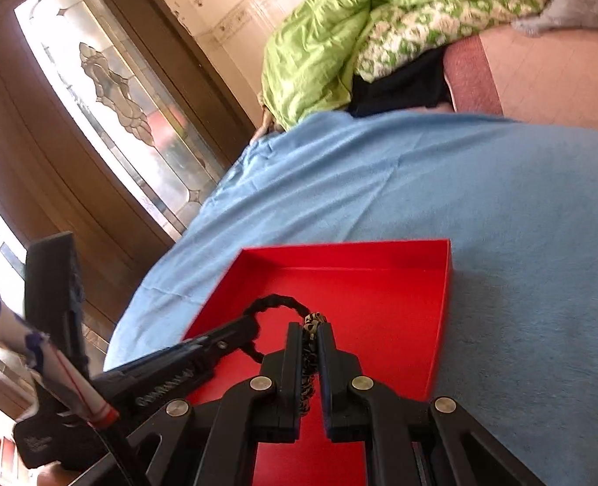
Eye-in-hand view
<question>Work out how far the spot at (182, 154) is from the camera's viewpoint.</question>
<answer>939 mm</answer>
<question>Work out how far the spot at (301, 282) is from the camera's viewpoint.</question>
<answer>279 mm</answer>
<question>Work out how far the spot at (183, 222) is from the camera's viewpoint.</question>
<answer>970 mm</answer>
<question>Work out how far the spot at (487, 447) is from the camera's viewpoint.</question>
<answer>39 mm</answer>
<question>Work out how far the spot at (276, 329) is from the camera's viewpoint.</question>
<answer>246 mm</answer>
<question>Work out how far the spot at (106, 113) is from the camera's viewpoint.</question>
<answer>697 mm</answer>
